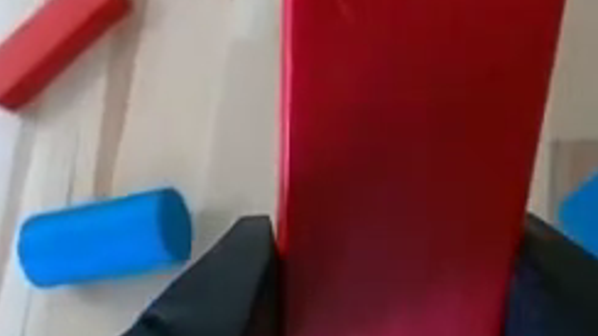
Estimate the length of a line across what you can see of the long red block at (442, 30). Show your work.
True span ≈ 2.7 cm
Endpoints: (289, 27), (556, 33)
Span in the image = √((556 − 289)² + (33 − 27)²) = 267 px
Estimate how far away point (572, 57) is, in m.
0.296
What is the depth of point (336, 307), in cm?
9.4
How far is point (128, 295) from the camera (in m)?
0.314
